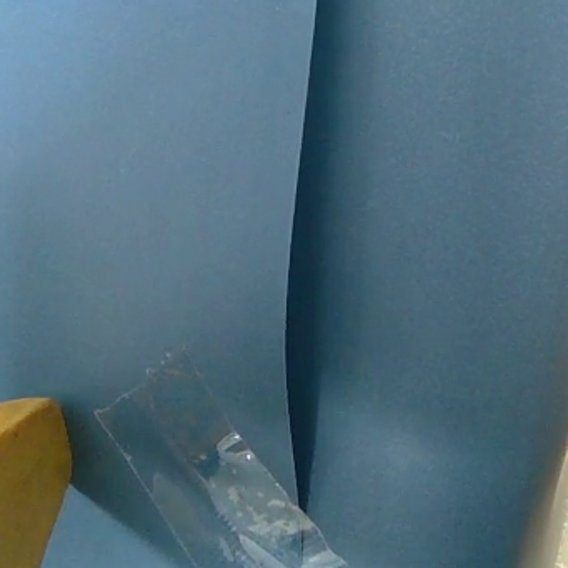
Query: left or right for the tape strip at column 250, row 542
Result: Left, that's it.
